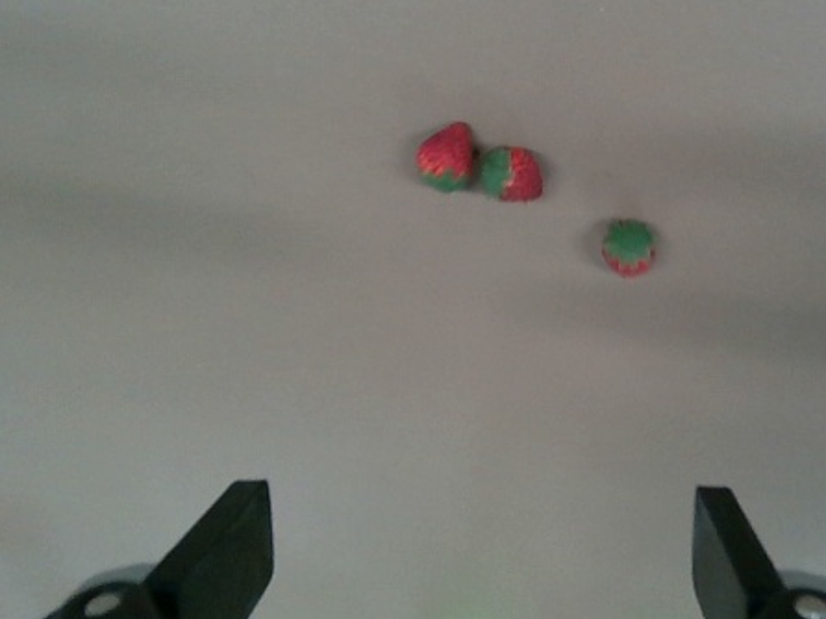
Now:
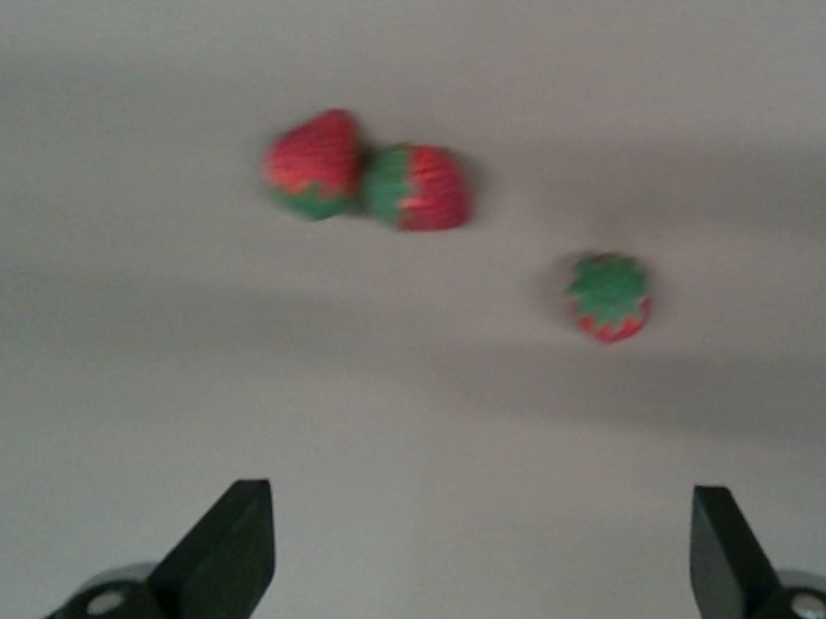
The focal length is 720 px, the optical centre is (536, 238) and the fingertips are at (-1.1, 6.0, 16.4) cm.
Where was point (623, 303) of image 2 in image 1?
[639, 250]
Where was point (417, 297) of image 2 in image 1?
[504, 244]
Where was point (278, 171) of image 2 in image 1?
[423, 163]
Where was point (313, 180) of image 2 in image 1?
[446, 168]
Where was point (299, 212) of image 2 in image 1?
[436, 188]
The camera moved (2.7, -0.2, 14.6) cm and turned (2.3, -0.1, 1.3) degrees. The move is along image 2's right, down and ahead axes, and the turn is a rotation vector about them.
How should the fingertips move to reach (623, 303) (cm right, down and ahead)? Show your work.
Match in image 1: (639, 250)
Lens distortion: small, but there's too little parallax to triangulate reliably
Estimated depth ≈ 25.4 cm
Right of the camera = (x − centre x) × depth / focal length = (623 − 536) × 25.4 / 720 = 3.1 cm
Down from the camera = (y − centre y) × depth / focal length = (303 − 238) × 25.4 / 720 = 2.3 cm
From the fingertips = (right, down, depth) − fingertips = (3.1, 2.3, 25.4) − (-1.1, 6.0, 16.4) = (4.2, -3.7, 9.0) cm
Between the fingers? no
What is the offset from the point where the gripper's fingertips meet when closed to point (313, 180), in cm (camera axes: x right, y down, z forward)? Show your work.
Match in image 1: (446, 168)
Lens distortion: small
Corrected for the turn = (446, 168) rotated by (-2.3, 0.1, -1.3) degrees = (446, 199)
Parallax in x = 446 − 313 = 133 px
Pixels from centre = 446 − 536 = -90 px
Depth = (focal length × move right − pixels from centre × move ahead) / parallax = (720 × 2.7 − (-90) × 14.6) / 133 = (1944 − (-1314)) / 133 = 3258 / 133 = 24.5 cm
Right of the camera = (x − centre x) × depth / focal length = (313 − 536) × 24.5 / 720 = -7.6 cm
Down from the camera = (y − centre y) × depth / focal length = (180 − 238) × 24.5 / 720 = -2.0 cm
From the fingertips = (right, down, depth) − fingertips = (-7.6, -2.0, 24.5) − (-1.1, 6.0, 16.4) = (-6.5, -8.0, 8.1) cm
Between the fingers? no
